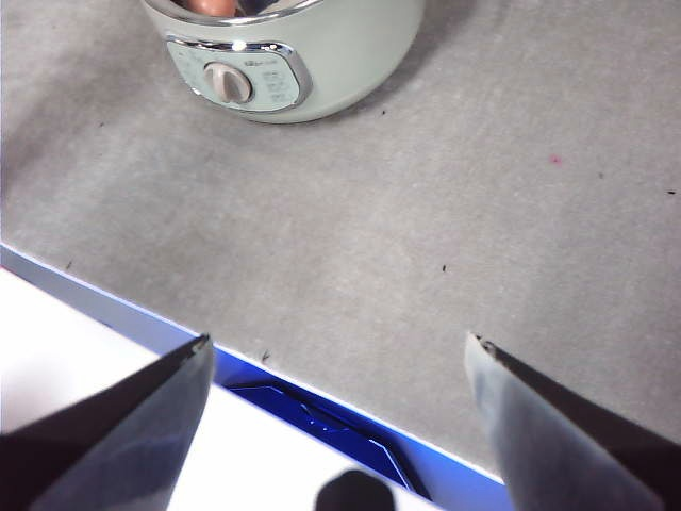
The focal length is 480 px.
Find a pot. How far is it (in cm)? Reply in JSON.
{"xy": [320, 64], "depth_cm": 37.6}
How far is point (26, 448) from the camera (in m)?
0.06
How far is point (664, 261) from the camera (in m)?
0.36
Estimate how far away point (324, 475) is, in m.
0.34
